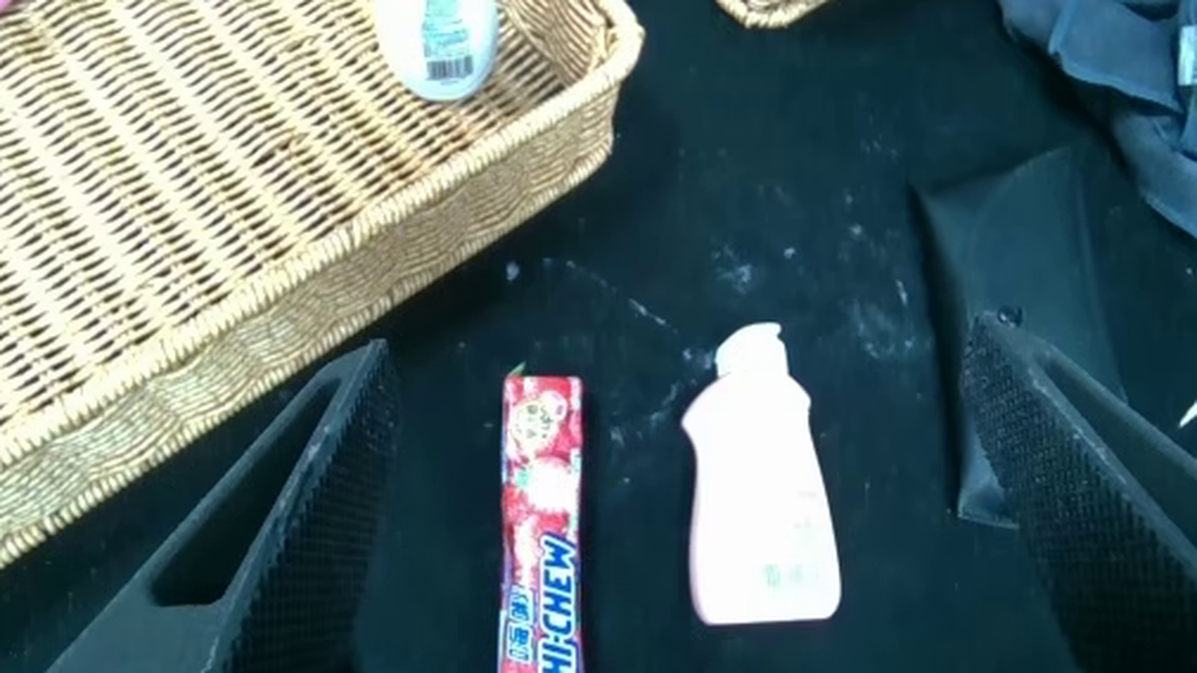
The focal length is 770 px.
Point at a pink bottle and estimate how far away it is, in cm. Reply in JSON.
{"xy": [759, 508], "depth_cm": 28.0}
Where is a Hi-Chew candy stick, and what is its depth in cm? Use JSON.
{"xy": [543, 548], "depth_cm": 27.4}
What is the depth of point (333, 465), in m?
0.10
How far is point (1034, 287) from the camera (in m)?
0.32
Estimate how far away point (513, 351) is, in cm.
31.5
